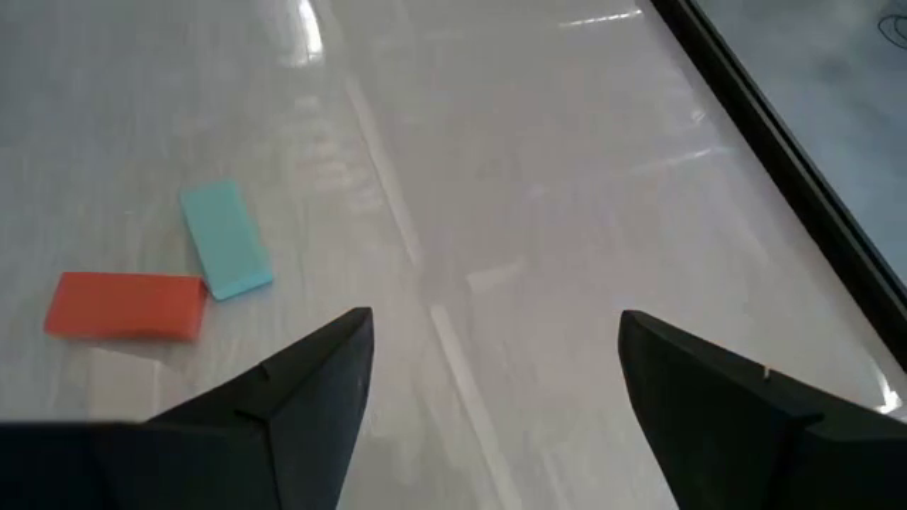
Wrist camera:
will need to grip the teal bar @ (227, 237), how wide is it
I need it in meters. Approx. 0.032 m
